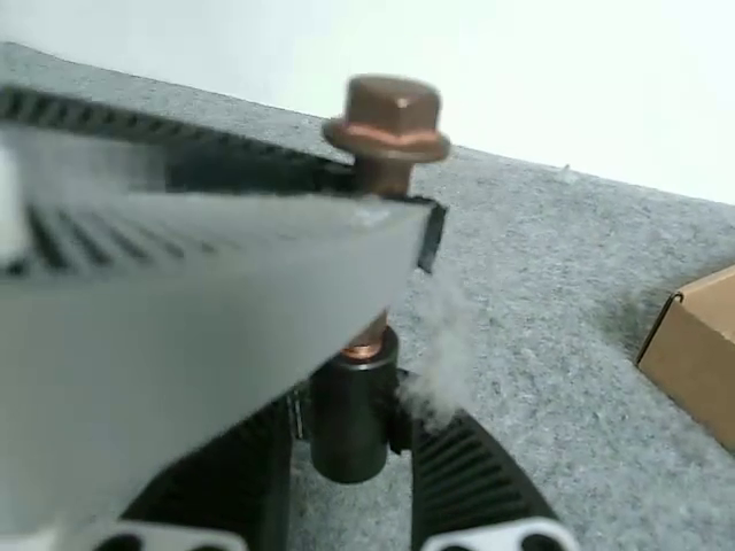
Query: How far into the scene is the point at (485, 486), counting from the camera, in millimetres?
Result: Its depth is about 86 millimetres.
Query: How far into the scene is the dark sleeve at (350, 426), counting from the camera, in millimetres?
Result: Its depth is about 105 millimetres.
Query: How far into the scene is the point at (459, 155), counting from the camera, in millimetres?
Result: Its depth is about 438 millimetres.
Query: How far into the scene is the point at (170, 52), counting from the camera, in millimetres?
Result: Its depth is about 527 millimetres.
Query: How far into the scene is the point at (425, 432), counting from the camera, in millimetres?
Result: Its depth is about 100 millimetres.
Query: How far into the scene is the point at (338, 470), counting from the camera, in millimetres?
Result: Its depth is about 114 millimetres.
